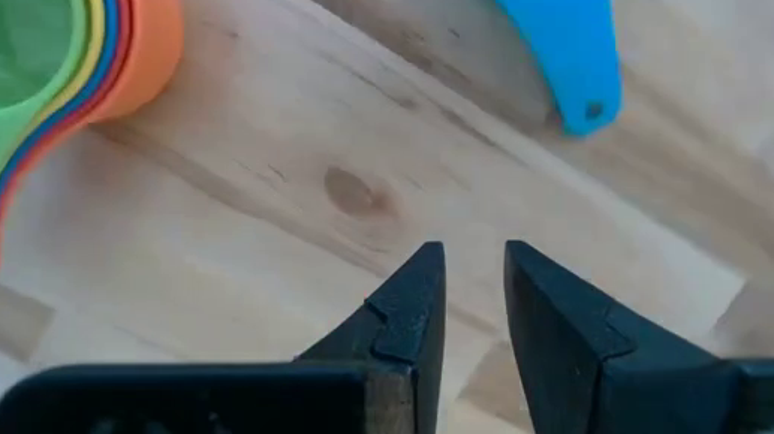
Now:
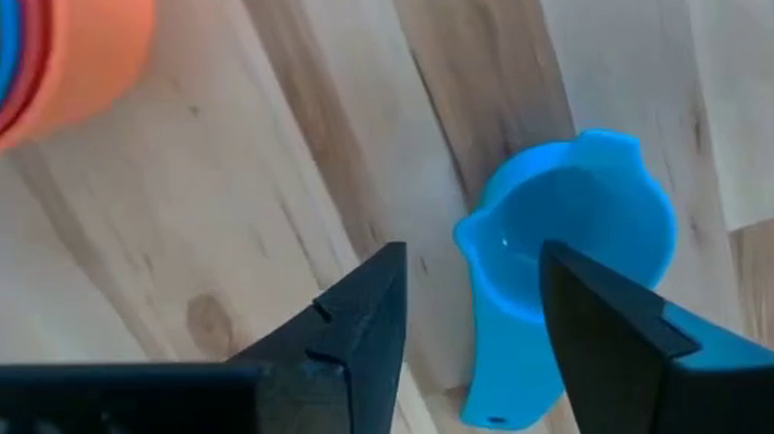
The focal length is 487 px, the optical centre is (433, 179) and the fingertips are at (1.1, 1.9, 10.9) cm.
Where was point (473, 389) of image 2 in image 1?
[561, 104]
